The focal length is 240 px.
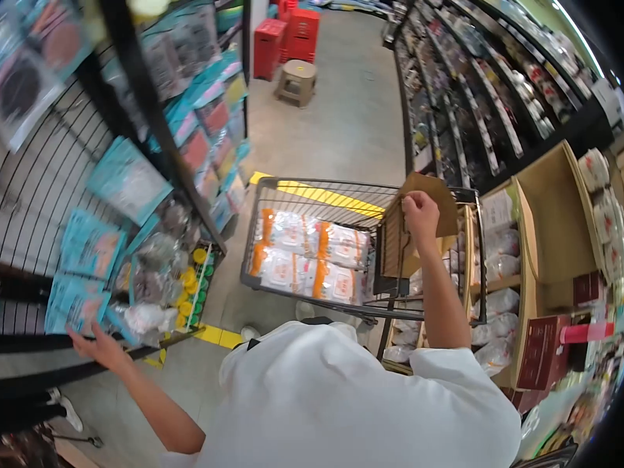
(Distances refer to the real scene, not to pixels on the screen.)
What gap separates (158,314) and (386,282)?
28.64 inches

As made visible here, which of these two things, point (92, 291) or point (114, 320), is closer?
point (92, 291)

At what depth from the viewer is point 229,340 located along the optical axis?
1193mm

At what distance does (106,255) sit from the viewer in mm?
379

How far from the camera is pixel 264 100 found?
1708 millimetres

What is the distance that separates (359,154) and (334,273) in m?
1.494

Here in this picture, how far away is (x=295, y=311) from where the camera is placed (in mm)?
1284

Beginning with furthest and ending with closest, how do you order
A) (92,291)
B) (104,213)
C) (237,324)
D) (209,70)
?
(237,324) → (209,70) → (104,213) → (92,291)

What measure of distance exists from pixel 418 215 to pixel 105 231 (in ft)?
2.147

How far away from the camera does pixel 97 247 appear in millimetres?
345

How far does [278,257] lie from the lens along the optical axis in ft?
2.907

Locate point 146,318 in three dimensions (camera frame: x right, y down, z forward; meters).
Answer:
(-0.414, 0.220, 0.476)

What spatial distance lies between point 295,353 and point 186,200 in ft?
1.705

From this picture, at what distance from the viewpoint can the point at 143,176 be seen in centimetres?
42.2

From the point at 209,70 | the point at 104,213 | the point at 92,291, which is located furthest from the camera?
the point at 209,70

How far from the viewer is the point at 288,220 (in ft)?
3.093

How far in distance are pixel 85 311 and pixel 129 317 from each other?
5.75 inches

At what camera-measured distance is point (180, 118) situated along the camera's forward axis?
0.495 m

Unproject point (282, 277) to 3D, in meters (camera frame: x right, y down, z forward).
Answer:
(-0.108, 0.160, 0.869)

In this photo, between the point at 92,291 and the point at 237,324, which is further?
the point at 237,324

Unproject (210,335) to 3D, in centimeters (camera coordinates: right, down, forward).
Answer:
(-56.2, 58.5, 118.8)

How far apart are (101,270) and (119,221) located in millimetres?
150
